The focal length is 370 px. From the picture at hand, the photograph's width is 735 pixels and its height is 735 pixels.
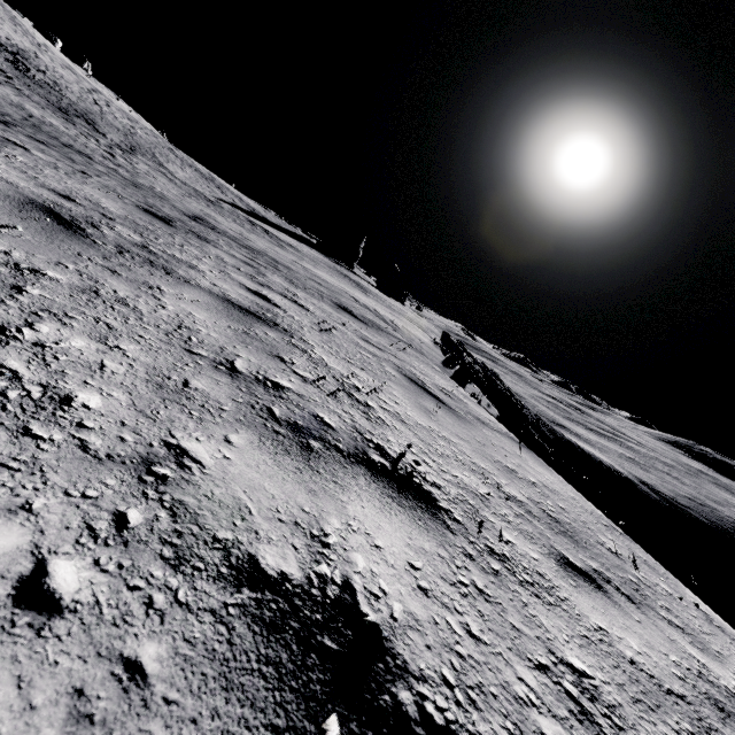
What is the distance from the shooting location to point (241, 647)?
0.72 m

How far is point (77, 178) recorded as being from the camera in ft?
19.9

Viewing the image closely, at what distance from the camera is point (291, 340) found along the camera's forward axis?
10.4ft

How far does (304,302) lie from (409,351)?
2.62m

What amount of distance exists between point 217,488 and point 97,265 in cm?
215

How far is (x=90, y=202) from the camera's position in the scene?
14.8 feet

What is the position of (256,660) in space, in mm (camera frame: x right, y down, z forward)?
(-216, 571, 715)

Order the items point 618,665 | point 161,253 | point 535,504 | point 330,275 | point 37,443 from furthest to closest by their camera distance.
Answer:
point 330,275
point 161,253
point 535,504
point 618,665
point 37,443

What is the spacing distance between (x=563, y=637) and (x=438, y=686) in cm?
84

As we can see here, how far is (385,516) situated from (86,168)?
11.1 metres

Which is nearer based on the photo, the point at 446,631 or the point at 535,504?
the point at 446,631

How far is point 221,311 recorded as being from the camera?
2.89 m

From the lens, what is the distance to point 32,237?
2316 millimetres

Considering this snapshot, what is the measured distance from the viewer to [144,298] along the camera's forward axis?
2303 mm

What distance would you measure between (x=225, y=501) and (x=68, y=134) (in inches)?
886

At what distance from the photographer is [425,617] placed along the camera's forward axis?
1.04 meters

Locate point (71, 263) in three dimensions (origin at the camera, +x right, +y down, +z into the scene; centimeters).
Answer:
(-179, -63, 223)

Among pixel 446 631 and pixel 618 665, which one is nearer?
pixel 446 631

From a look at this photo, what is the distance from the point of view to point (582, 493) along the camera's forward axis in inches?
1779

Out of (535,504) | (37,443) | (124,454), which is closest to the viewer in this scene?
(37,443)

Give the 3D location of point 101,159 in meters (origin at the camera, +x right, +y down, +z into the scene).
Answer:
(-11.02, -8.64, 15.23)

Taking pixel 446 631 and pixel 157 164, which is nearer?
pixel 446 631

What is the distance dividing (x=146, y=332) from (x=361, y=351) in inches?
121
